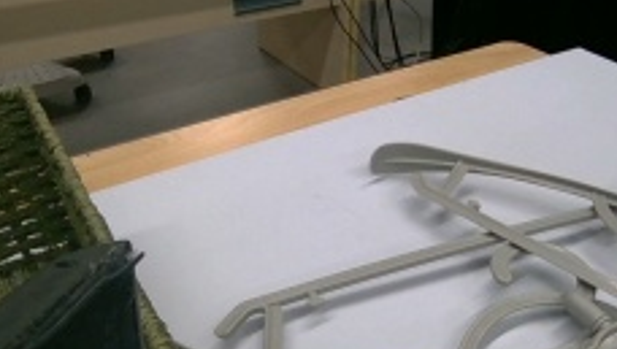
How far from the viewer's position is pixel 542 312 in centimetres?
34.9

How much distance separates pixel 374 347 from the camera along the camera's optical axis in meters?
0.327

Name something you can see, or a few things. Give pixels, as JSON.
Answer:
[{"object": "hangers", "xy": [526, 312]}]

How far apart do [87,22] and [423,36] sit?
114.6 centimetres

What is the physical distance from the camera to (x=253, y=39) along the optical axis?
235.0 cm

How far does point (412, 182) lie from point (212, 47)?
6.341ft

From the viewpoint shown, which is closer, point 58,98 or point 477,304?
point 477,304

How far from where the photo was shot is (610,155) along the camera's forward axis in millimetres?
508

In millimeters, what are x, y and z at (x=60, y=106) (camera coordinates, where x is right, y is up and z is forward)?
(-757, 203, 1877)

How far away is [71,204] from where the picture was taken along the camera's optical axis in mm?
288

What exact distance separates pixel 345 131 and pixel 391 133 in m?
0.042

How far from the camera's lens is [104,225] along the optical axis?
235 millimetres

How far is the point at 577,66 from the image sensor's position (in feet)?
2.194

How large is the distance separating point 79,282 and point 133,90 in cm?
199.1

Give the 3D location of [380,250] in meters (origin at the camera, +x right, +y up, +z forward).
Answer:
(0.050, -0.052, 0.399)

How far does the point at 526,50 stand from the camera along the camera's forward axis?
74.9 cm

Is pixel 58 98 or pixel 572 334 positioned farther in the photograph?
pixel 58 98

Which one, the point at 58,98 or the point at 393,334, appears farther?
the point at 58,98
